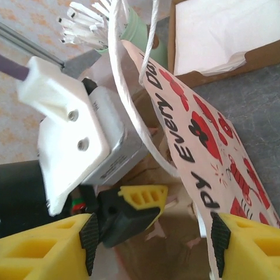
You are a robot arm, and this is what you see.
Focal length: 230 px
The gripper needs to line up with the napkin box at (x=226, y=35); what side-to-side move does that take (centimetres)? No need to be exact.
Roughly 13 centimetres right for the napkin box at (x=226, y=35).
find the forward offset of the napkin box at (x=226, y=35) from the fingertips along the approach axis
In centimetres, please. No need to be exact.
I'd say 38 centimetres.
